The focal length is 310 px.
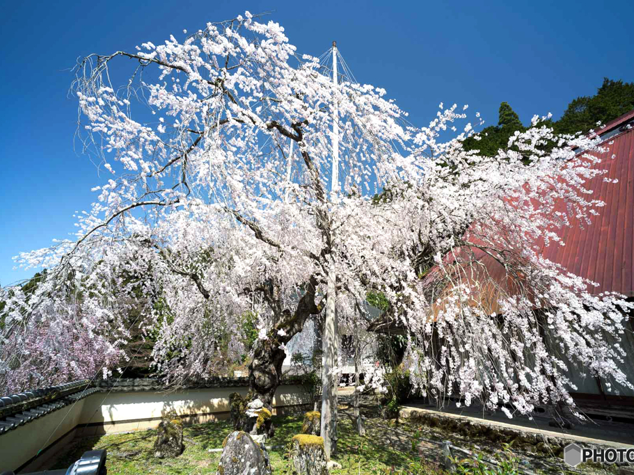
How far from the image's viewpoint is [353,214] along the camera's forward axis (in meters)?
6.31

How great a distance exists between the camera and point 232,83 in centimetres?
492

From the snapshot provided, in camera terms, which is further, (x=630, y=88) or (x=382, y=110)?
(x=630, y=88)

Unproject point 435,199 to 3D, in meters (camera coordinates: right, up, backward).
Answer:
(2.52, 0.82, -6.47)

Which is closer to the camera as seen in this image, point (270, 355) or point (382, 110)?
point (382, 110)

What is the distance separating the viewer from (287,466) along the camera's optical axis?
17.4 ft

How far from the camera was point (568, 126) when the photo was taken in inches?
967

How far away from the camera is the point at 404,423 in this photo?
9255mm

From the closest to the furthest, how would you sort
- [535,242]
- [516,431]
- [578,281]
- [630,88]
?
[578,281], [516,431], [535,242], [630,88]

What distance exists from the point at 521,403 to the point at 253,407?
512 centimetres

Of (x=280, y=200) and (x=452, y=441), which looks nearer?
(x=280, y=200)

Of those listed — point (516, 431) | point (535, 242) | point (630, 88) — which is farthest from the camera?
point (630, 88)

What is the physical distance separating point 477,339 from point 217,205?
4.93m

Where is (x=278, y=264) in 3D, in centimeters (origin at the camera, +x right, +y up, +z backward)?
(-87, -62, -711)

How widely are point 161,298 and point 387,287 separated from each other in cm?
748

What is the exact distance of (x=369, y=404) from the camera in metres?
12.3

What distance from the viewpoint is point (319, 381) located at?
9851 mm

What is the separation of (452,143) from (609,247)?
409 cm

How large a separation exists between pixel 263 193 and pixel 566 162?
702 cm

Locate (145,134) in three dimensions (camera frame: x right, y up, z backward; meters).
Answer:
(-2.67, 1.60, -4.92)

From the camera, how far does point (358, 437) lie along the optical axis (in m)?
7.49

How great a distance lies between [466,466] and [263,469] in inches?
129

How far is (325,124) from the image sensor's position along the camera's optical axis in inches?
217
